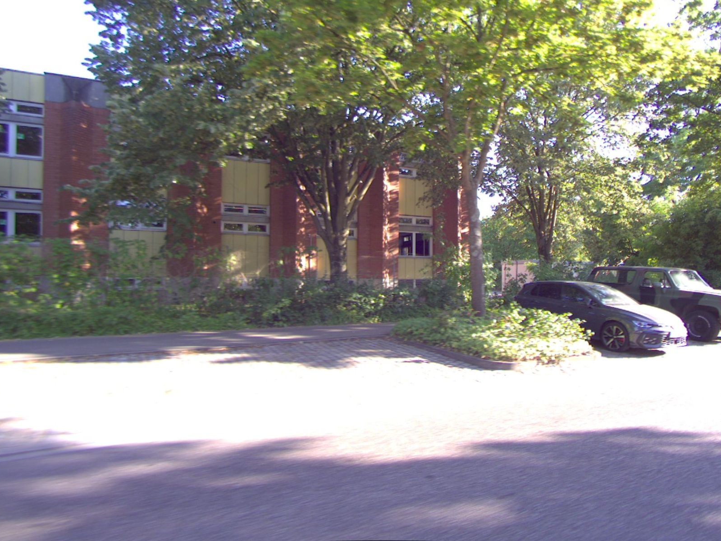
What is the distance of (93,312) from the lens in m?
10.8

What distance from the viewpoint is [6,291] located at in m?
11.1

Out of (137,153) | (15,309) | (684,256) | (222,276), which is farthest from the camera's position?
(684,256)

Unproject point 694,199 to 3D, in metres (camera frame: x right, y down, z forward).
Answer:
(17.43, -3.60, 22.23)

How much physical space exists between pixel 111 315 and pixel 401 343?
22.2 feet

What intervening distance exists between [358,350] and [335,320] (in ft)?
14.6

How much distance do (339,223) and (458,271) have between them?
524 cm

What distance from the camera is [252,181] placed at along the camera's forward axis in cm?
2315

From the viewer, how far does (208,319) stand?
39.0ft

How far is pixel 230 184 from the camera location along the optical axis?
74.8ft

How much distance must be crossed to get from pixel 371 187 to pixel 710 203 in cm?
1882

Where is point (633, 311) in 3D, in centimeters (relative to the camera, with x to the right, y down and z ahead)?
(595, 86, 933)

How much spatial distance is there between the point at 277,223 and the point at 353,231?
4254 millimetres

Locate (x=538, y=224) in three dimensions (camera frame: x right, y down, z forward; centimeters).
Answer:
(937, -233, 2290)

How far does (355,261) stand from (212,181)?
8.34 metres

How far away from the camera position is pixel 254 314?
1269 cm

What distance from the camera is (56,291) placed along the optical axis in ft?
38.4

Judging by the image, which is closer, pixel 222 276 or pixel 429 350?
pixel 429 350

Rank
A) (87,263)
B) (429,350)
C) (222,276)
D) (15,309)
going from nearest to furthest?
(429,350)
(15,309)
(87,263)
(222,276)

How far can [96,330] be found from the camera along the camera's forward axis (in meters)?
10.6

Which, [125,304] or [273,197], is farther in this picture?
[273,197]

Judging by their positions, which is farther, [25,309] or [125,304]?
[125,304]

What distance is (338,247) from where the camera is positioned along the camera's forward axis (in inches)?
711
